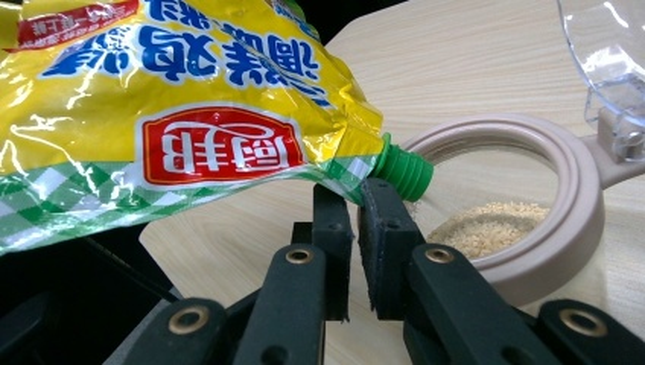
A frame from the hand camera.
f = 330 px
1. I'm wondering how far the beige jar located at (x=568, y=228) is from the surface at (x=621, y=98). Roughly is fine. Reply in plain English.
Roughly 4cm in a straight line.
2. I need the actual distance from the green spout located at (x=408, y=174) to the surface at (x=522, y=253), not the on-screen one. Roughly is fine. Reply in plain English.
About 4cm, straight-line.
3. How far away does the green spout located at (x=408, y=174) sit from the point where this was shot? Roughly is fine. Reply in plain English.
11cm from the camera.
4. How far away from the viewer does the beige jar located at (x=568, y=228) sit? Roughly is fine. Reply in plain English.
Estimated at 9cm.
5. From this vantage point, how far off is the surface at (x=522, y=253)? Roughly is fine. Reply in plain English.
I'd estimate 9cm.
